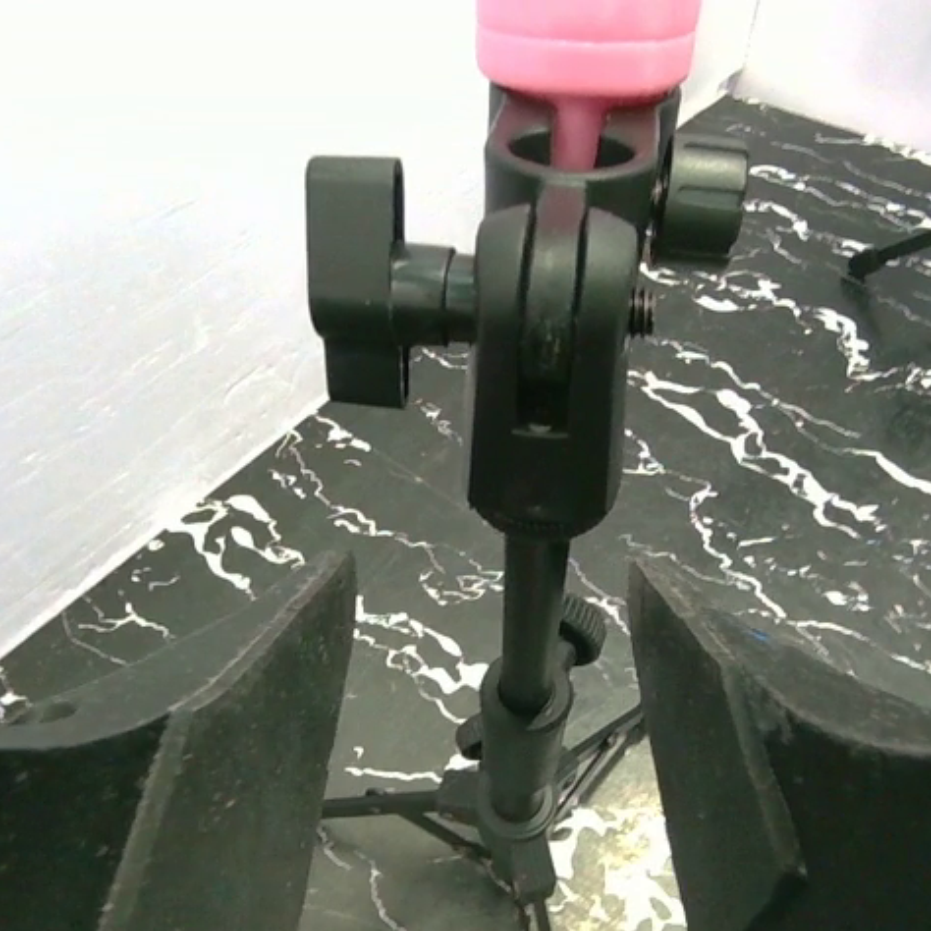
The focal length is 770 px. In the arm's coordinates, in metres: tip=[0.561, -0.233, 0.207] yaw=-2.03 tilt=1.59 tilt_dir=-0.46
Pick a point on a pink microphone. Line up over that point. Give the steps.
Pink microphone: at (590, 57)
Going straight down, the gripper lands at: (490, 571)
Error right in the picture ~ 0.015 m
Error up in the picture ~ 0.024 m
Picture right, in the arm's axes = (cos(yaw), sin(yaw)) = (cos(-2.03), sin(-2.03)) = (-0.443, -0.896)
Picture up, in the arm's axes = (-sin(yaw), cos(yaw)) = (0.896, -0.443)
Move = error right * picture right + error up * picture up = 0.015 * (-0.443, -0.896) + 0.024 * (0.896, -0.443) = (0.015, -0.024) m
Goal = tip + move = (0.561, -0.233) + (0.015, -0.024) = (0.576, -0.257) m
Length of the move = sqrt(0.015**2 + (-0.024)**2) = 0.028 m
Lined up before the move (within 0.02 m)? 0.028 >= 0.02, so no
